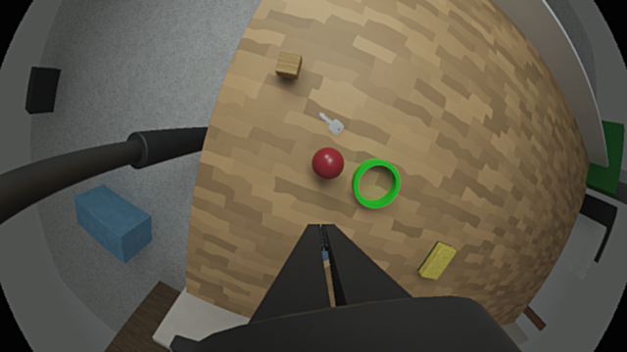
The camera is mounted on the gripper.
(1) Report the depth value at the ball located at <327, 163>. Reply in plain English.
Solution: In camera coordinates, the ball located at <327, 163> has a depth of 12.9 inches.
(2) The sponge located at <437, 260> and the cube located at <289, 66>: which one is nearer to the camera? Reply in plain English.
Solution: In the comparison between the sponge located at <437, 260> and the cube located at <289, 66>, the closer to the camera is the cube.
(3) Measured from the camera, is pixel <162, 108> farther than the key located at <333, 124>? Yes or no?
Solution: Yes
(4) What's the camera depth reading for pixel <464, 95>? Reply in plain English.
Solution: From the lens, pixel <464, 95> is about 13.8 inches away.
